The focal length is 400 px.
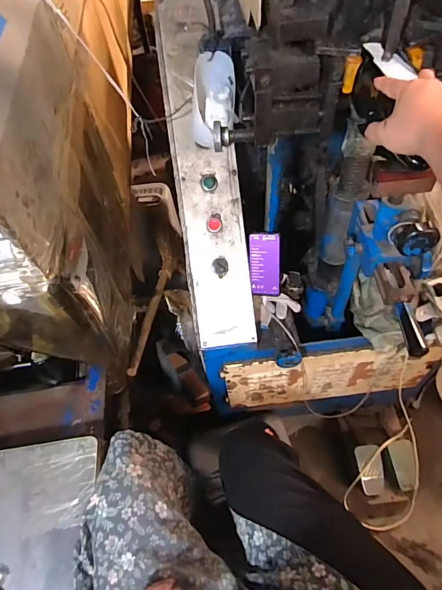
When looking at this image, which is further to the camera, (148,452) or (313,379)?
(313,379)

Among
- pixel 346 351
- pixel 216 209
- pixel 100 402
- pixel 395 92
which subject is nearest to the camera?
pixel 395 92

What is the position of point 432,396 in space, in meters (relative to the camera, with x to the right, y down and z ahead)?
(0.745, 0.356, 1.395)

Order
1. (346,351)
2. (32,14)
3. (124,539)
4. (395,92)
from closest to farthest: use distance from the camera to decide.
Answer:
(395,92) < (124,539) < (32,14) < (346,351)

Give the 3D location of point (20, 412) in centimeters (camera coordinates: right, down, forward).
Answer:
(-40.6, 23.8, 80.3)

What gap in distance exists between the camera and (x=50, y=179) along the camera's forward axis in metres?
0.558

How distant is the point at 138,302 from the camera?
1275 millimetres

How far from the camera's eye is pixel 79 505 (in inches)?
23.66

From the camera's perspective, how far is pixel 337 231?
0.813 meters

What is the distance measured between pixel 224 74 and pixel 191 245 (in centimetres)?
33.3

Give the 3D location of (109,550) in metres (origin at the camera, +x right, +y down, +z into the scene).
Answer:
(-0.146, 0.334, 0.519)

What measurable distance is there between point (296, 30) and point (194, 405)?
87.8 centimetres

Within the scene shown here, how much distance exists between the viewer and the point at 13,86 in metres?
0.493

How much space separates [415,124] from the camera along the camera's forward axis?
1.351 ft

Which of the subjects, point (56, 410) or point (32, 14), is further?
point (56, 410)

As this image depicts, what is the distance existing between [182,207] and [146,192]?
889 millimetres

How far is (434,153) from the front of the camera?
396mm

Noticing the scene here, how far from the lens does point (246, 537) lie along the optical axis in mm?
620

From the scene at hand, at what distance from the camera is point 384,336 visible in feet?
2.946

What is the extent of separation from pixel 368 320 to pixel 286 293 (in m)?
0.203

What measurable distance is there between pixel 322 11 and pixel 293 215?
639 millimetres

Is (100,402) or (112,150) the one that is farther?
(112,150)

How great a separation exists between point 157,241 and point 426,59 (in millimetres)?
1011
